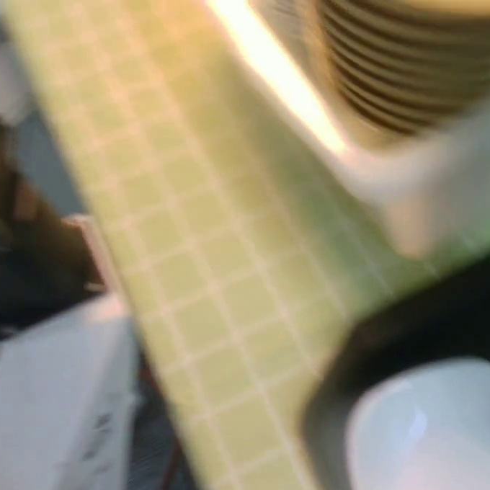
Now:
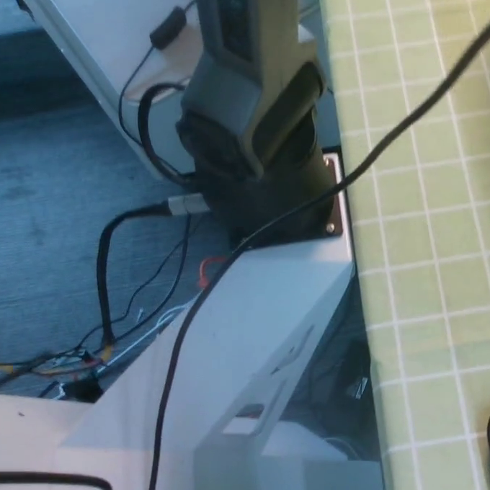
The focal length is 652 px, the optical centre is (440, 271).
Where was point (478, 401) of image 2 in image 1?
[287, 405]
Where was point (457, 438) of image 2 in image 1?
[276, 451]
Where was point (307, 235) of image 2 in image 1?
[70, 301]
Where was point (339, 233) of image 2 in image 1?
[103, 289]
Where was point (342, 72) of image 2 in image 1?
[68, 135]
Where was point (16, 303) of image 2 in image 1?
out of view
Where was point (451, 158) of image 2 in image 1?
[203, 185]
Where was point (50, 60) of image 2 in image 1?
out of view
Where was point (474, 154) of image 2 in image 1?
[225, 175]
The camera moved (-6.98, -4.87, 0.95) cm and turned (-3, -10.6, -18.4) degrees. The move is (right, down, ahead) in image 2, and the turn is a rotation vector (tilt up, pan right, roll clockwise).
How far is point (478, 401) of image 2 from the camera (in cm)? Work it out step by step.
In image 1: (287, 405)
Lens distortion: small
Without the rotation = (287, 405) rotated by (3, 10.6, 18.4) degrees = (382, 333)
Parallax in x = 382 - 478 = -96 px
Pixels from centre = 382 - 440 = -58 px
Depth = (focal length · move right - pixels from centre · move ahead) / parallax = (652 · (-6.98) - (-58) · 0.95) / (-96) = (-4550.96 - (-55.1)) / (-96) = -4495.86 / (-96) = 46.8 cm
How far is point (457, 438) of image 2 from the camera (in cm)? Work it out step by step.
In image 1: (276, 451)
Lens distortion: small
Without the rotation = (276, 451) rotated by (3, 10.6, 18.4) degrees = (359, 370)
Parallax in x = 359 - 457 = -98 px
Pixels from centre = 359 - 440 = -81 px
Depth = (focal length · move right - pixels from centre · move ahead) / parallax = (652 · (-6.98) - (-81) · 0.95) / (-98) = (-4550.96 - (-76.95)) / (-98) = -4474.01 / (-98) = 45.7 cm
